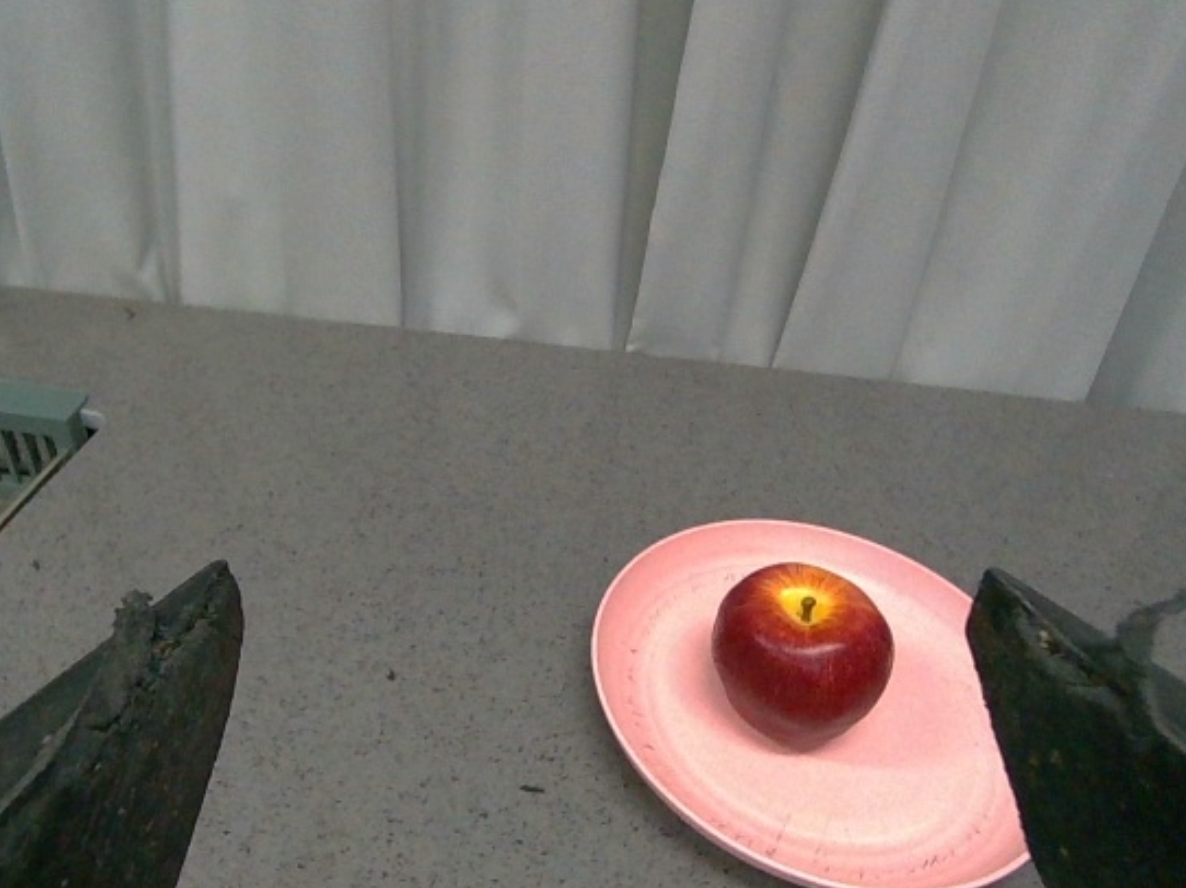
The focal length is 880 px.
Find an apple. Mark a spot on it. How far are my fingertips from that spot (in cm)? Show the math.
Where the fingertips would meet: at (606, 594), depth: about 10.2 cm
Apple: at (801, 652), depth: about 38.5 cm
Ahead = object depth - fingertip depth = 38.5 - 10.2 = 28.3 cm
Right of the fingertips: about 11.5 cm
Down from the fingertips: about 7.8 cm
Straight-line distance = sqrt(ahead^2 + right^2 + down^2) = sqrt(28.3^2 + 11.5^2 + 7.8^2) = 31.5 cm
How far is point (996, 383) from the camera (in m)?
0.736
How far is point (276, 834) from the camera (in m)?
0.376
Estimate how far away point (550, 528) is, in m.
0.562
